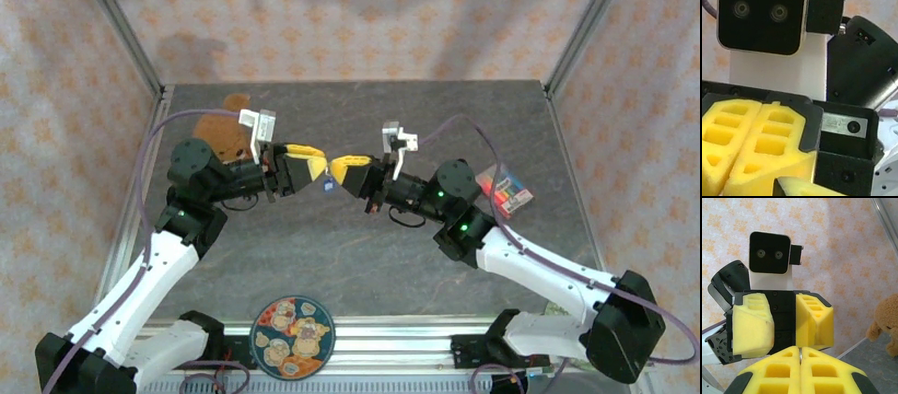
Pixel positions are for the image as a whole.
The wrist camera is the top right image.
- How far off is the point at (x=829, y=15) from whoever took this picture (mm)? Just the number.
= 179
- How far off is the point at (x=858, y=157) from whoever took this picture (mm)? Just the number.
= 192
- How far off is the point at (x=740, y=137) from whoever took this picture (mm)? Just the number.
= 131
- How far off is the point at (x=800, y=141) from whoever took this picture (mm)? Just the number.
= 133
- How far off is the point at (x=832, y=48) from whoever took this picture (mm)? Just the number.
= 264
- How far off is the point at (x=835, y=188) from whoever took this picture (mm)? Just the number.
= 186
